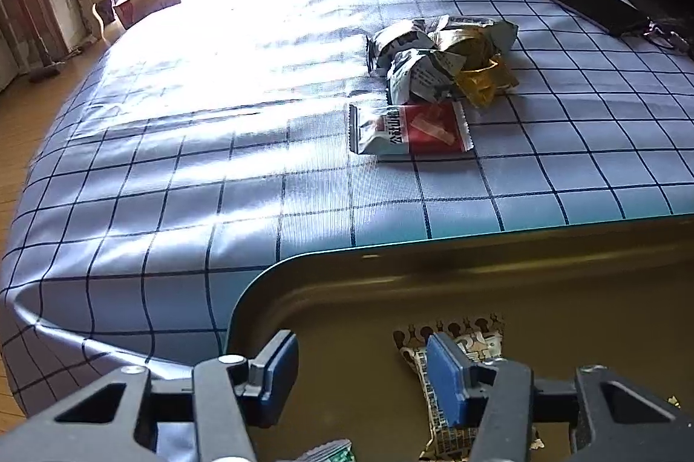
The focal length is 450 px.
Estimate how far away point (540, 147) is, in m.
0.286
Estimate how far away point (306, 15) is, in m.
0.435
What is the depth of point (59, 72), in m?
1.998
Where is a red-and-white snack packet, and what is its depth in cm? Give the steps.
Location: (403, 129)
Endpoints: (349, 131), (468, 127)
Size in the image = sqrt((468 - 349)^2 + (131 - 127)^2) = 119 px
True size ≈ 7.9 cm
Depth = focal length * true size / size in the image = 450 * 7.9 / 119 = 29.9 cm
